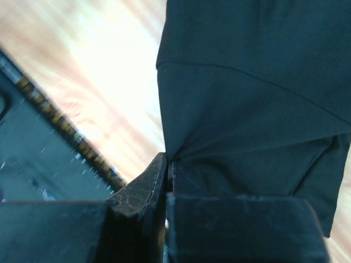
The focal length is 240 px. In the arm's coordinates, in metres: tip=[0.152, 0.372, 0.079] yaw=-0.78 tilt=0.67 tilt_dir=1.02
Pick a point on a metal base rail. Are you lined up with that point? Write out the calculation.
Metal base rail: at (2, 126)
Where the gripper would land if lowered straight down: (175, 148)
Error right in the image ≈ -0.196 m
Error up in the image ≈ 0.000 m
Image right, in the arm's axes = (cos(yaw), sin(yaw)) = (cos(-0.78), sin(-0.78)) = (0.711, -0.703)
Image up, in the arm's axes = (-sin(yaw), cos(yaw)) = (0.703, 0.711)
Move = error right × image right + error up × image up = -0.196 × (0.711, -0.703) + 0.000 × (0.703, 0.711) = (-0.139, 0.138) m
Target = tip + move = (0.152, 0.372) + (-0.139, 0.138) = (0.013, 0.510) m
Length of the move = √((-0.139)² + 0.138²) = 0.196 m
Lined up (within 0.02 m)? 0.196 ≥ 0.02, so no
